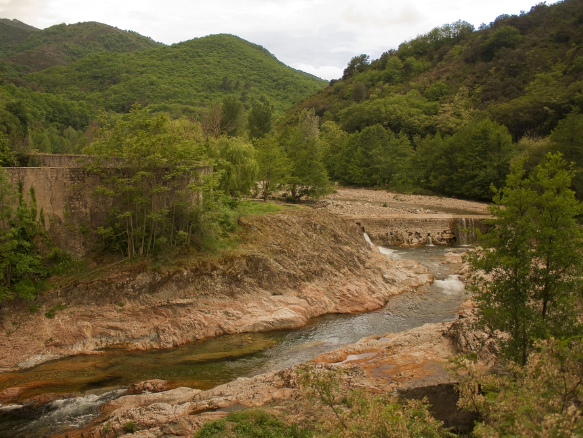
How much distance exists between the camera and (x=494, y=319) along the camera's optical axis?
10.2 meters

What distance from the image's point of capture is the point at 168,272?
1643 cm

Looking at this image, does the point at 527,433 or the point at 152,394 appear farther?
the point at 152,394

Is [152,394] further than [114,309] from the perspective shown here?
No

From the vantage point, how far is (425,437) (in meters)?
6.59

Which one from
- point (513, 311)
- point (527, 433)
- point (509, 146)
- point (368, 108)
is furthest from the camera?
point (368, 108)

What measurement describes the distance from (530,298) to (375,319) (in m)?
7.75

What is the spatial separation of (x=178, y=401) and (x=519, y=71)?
69534 millimetres

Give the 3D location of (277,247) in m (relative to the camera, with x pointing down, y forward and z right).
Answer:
(1.29, 19.99, -0.66)

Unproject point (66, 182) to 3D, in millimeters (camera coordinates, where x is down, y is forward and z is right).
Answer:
(-1332, 15984, -8300)

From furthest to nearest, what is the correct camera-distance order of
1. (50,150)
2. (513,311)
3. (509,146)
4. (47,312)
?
(50,150), (509,146), (47,312), (513,311)

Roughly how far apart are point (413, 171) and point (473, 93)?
2552 cm

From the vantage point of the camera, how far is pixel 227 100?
49045 mm

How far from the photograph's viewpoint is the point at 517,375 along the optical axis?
7836mm

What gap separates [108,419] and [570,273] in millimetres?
10799

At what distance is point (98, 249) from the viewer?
1656 centimetres

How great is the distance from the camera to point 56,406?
34.7 ft

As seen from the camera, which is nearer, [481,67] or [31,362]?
[31,362]

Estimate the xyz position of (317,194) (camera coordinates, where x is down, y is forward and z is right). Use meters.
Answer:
(-2.08, 36.40, 2.18)

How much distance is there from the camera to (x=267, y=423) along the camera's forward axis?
8.85 metres

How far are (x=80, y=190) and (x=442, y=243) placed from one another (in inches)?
930

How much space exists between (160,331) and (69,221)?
5.56 metres

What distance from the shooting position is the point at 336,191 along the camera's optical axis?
48654mm
